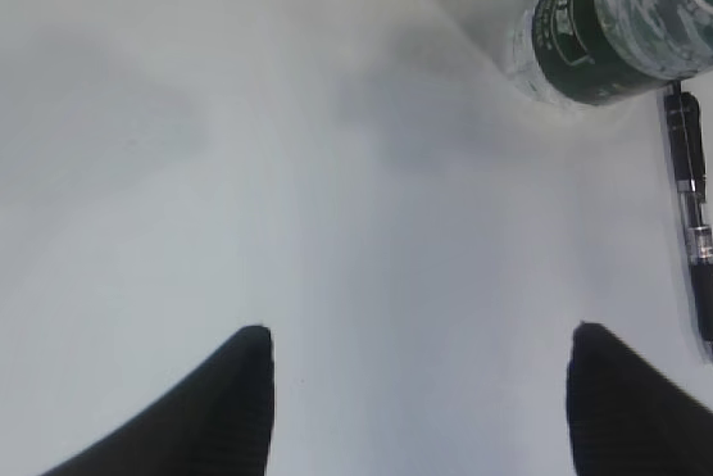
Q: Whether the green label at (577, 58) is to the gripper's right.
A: Yes.
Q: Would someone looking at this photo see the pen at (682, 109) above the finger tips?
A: Yes.
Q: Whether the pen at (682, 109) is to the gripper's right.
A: Yes.
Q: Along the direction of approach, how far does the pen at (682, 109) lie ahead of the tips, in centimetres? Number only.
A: 20.2
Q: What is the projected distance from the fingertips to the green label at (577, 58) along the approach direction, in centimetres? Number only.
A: 14.5
